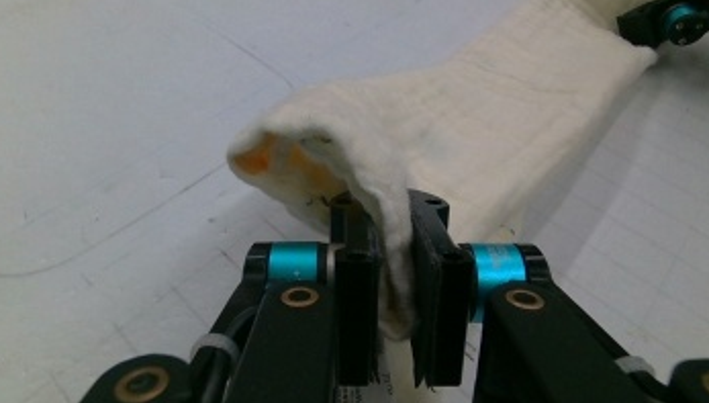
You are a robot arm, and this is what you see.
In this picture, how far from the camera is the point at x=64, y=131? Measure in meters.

I'd estimate 0.182 meters.

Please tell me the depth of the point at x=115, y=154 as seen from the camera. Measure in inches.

It's roughly 7.0 inches from the lens.

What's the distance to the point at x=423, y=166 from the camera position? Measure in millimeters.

Depth: 147 millimeters.

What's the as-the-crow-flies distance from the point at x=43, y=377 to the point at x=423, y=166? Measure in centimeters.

~13.0 centimeters

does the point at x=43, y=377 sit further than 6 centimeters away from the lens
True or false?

true

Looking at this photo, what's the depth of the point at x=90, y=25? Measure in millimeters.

I'd say 232 millimeters.

